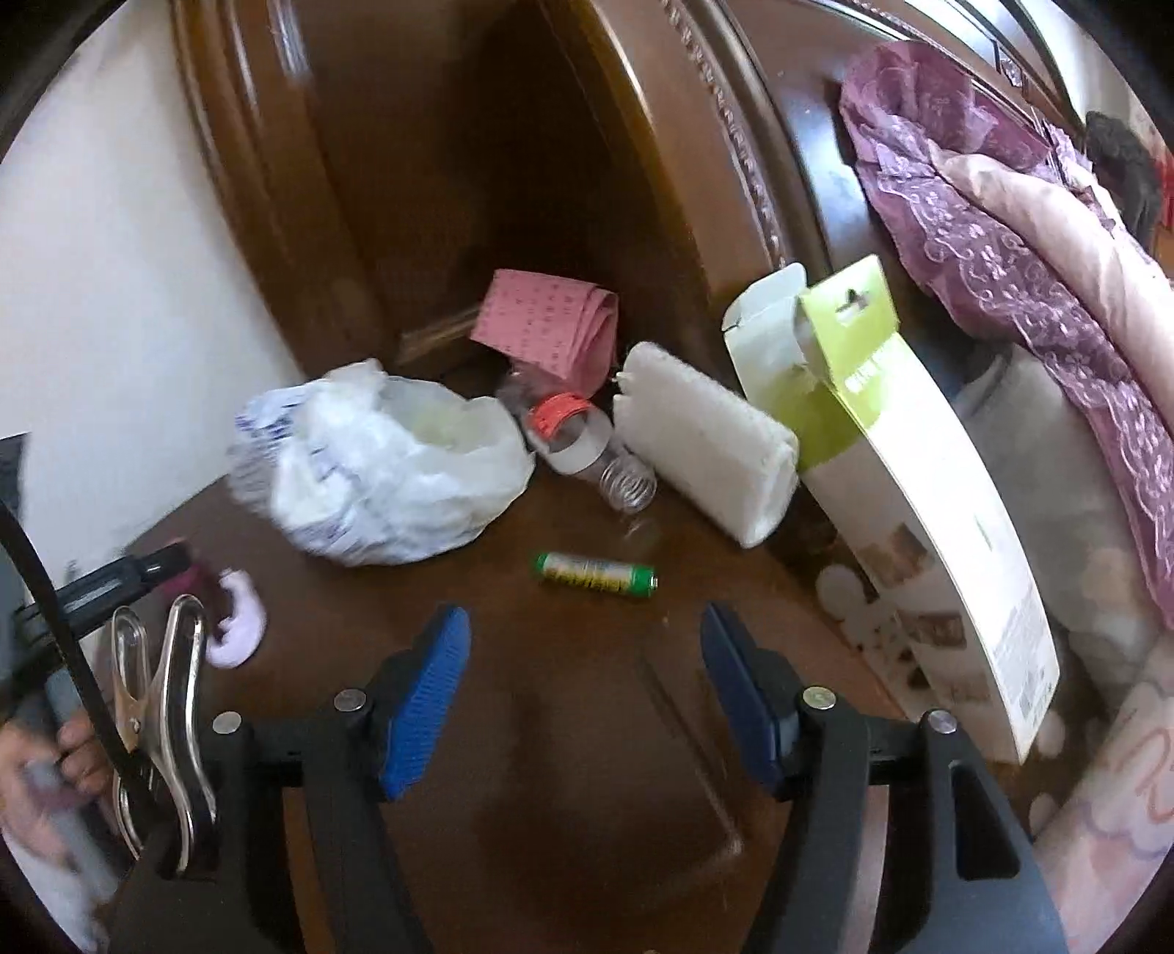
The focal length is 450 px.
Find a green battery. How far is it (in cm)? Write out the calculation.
Pixel: (595, 573)
Endpoints: (534, 565), (658, 584)
Span in pixels = √((658 − 534)² + (584 − 565)²) = 125 px
Real span ≈ 4.5 cm
Distance = focal length × real span / span in pixels = 450 × 4.5 / 125 = 16.2 cm
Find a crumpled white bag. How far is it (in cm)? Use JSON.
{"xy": [382, 470], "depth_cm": 14.7}
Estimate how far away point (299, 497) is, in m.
0.14
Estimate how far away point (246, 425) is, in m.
0.14
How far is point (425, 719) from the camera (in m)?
0.08
